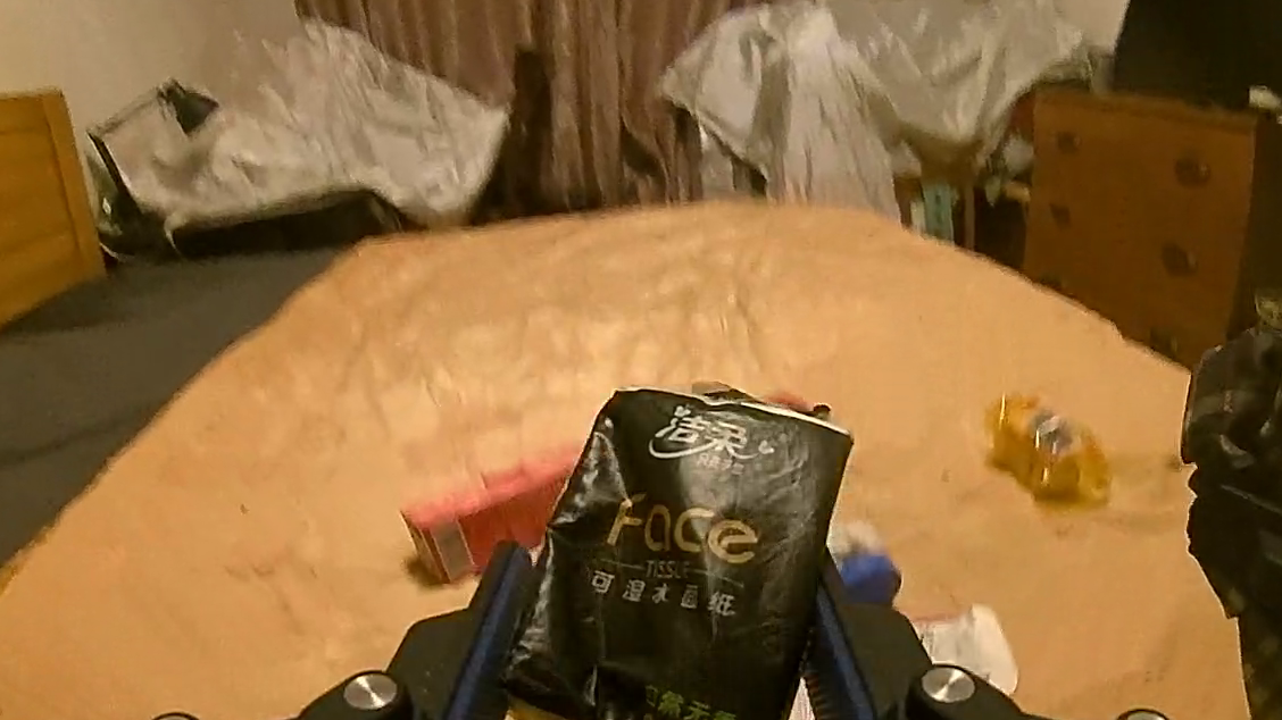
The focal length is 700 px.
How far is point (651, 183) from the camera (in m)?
2.54
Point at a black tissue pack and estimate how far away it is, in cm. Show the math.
Position in the image: (682, 593)
Opposite edges: (544, 544), (814, 617)
Apparent size = sqrt((814 - 544)**2 + (617 - 544)**2) = 280 px
Physical size ~ 4.4 cm
Distance from the camera = focal length * physical size / apparent size = 700 * 4.4 / 280 = 11.0 cm
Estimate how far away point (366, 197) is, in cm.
165.8
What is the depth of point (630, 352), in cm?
71.7
